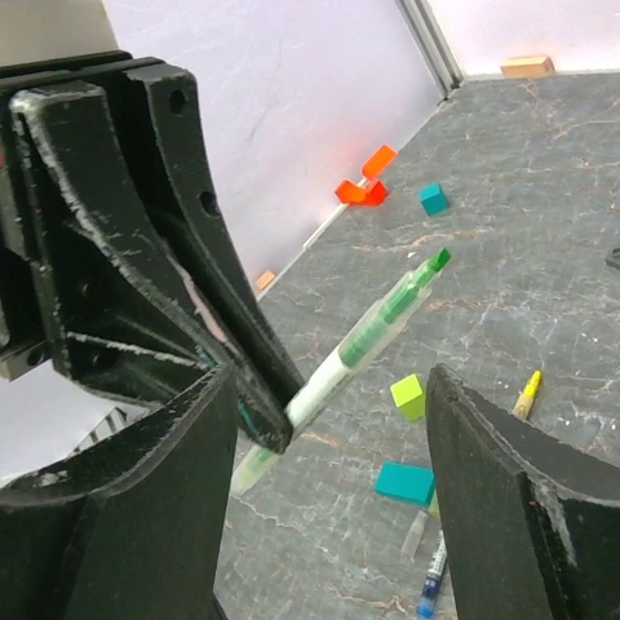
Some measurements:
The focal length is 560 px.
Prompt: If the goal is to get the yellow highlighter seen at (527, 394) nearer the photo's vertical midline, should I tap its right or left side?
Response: Right.

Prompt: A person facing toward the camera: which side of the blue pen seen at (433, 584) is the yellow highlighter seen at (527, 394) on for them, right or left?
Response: Left.

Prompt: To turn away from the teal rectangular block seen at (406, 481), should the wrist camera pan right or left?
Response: Left.

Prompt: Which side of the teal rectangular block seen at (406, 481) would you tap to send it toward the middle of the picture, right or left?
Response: Right.

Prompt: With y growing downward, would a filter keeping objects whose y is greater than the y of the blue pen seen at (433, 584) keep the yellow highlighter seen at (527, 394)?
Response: No.

